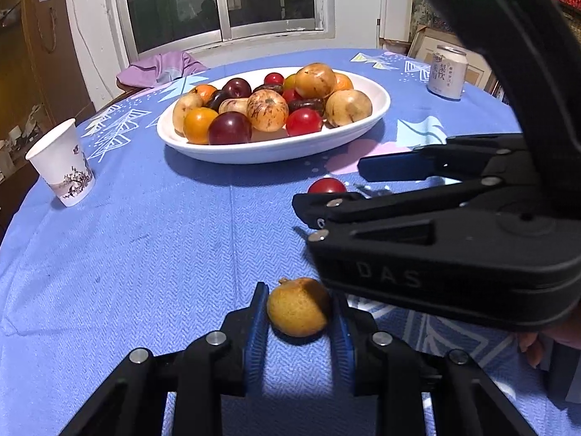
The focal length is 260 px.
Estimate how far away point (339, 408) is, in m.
0.096
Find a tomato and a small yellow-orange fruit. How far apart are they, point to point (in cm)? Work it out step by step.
Tomato: at (327, 184), depth ≈ 16.2 cm
Small yellow-orange fruit: at (299, 307), depth ≈ 10.4 cm
Difference across the image ≈ 6.4 cm
Depth difference = 16.2 − 10.4 = 5.8 cm
Straight-line distance = √(difference across the image² + depth difference²) = √(6.4² + 5.8²) = 8.6 cm
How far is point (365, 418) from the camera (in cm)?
9.1
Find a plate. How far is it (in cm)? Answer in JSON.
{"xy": [259, 152], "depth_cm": 17.6}
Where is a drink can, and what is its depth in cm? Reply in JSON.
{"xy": [447, 71], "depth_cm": 30.9}
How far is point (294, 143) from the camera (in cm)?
17.3
